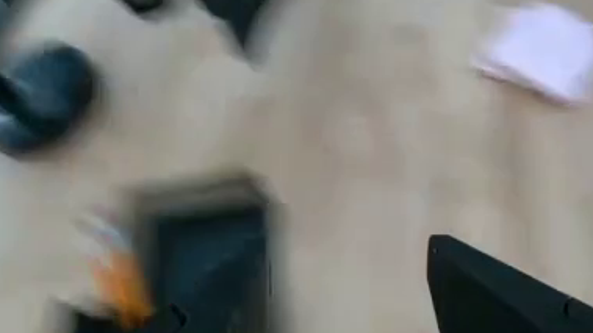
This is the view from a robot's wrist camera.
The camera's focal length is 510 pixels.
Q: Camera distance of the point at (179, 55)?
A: Approximately 50.9 centimeters
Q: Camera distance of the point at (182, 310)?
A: Approximately 7.2 centimeters
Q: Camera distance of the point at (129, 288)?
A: Approximately 27.4 centimeters
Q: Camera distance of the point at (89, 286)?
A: Approximately 39.4 centimeters
